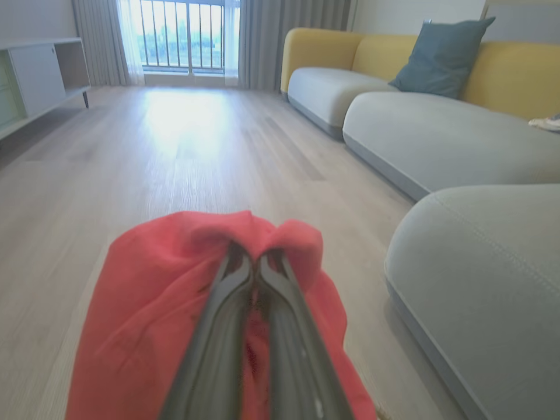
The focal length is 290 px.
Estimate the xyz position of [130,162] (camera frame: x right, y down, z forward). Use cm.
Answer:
(-74.0, -23.6, 136.6)

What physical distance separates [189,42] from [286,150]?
7.832 feet

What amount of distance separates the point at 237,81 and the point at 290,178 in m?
2.536

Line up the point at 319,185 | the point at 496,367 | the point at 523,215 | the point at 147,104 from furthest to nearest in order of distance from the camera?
1. the point at 147,104
2. the point at 319,185
3. the point at 523,215
4. the point at 496,367

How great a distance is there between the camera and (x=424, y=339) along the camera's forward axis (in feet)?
1.911

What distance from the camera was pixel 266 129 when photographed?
2.013 m

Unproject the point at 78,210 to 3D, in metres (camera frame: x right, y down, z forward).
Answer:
(-0.733, 0.004, 0.989)

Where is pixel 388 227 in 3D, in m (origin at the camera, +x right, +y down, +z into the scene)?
(0.397, 0.065, 1.081)

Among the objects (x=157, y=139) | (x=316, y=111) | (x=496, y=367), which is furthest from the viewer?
(x=316, y=111)

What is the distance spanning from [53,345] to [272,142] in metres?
1.485

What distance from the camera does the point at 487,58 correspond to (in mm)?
1407

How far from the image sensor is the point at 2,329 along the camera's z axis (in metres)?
0.591

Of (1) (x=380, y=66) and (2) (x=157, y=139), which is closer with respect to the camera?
(2) (x=157, y=139)

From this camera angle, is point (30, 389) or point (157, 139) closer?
point (30, 389)

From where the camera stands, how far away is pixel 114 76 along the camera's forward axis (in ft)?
9.408

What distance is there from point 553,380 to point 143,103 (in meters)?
2.779

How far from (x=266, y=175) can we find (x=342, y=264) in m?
0.638

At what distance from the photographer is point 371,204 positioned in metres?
1.220

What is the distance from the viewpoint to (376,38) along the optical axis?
2328 mm

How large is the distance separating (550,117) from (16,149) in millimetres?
2501

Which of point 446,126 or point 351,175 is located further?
point 351,175

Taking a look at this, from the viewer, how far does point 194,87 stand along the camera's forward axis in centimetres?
318.3

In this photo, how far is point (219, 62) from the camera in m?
3.352
